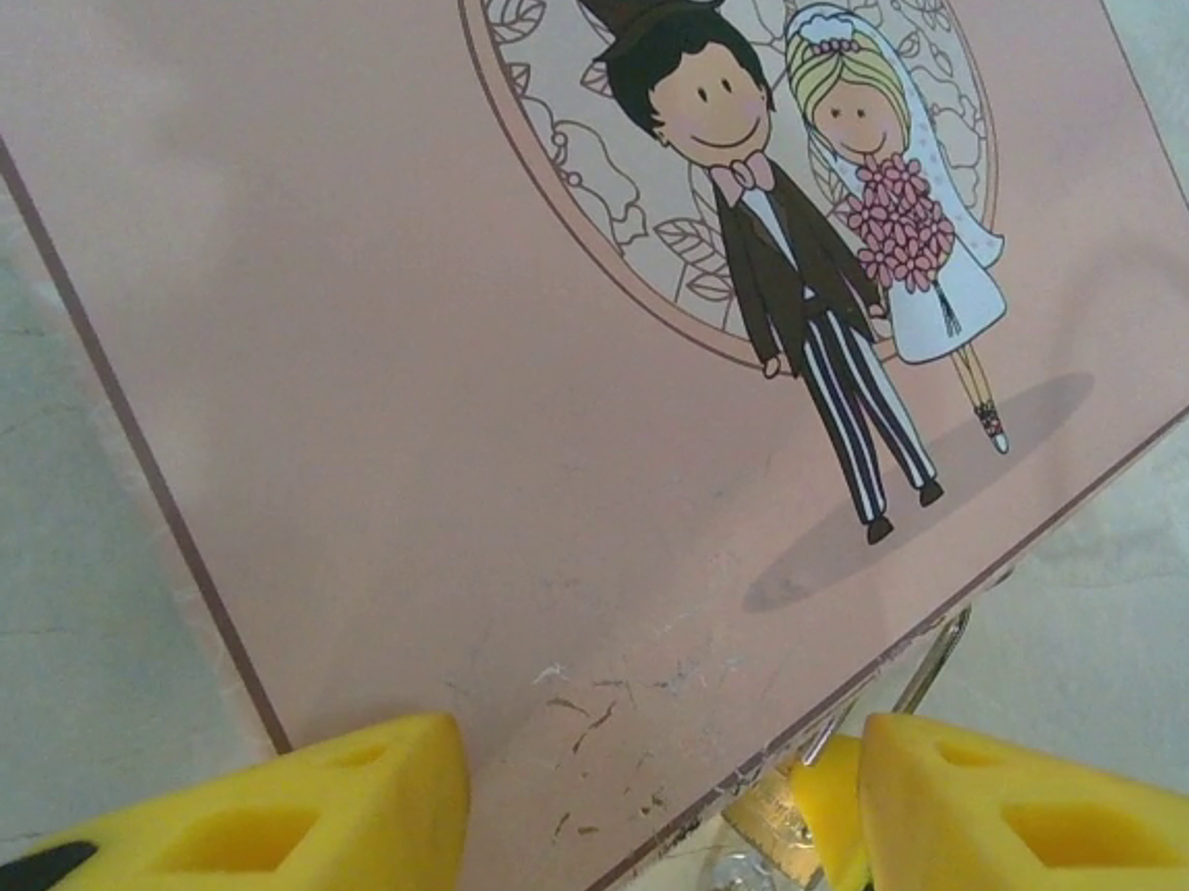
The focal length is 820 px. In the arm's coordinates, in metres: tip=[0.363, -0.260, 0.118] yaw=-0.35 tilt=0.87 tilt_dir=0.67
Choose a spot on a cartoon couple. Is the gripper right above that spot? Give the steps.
Cartoon couple: pixel (688, 81)
Where the gripper would land: (606, 751)
Offset right in the image ≈ 0.009 m
Offset up in the image ≈ 0.097 m
Image right, in the arm's axes = (cos(yaw), sin(yaw)) = (cos(-0.35), sin(-0.35)) = (0.939, -0.343)
Image up, in the arm's axes = (-sin(yaw), cos(yaw)) = (0.343, 0.939)
Move = offset right × image right + offset up × image up = 0.009 × (0.939, -0.343) + 0.097 × (0.343, 0.939) = (0.042, 0.088) m
New position = tip + move = (0.363, -0.260) + (0.042, 0.088) = (0.405, -0.172) m
Distance to move = √(0.042² + 0.088²) = 0.098 m
Lined up (within 0.02 m)? 0.098 ≥ 0.02, so no
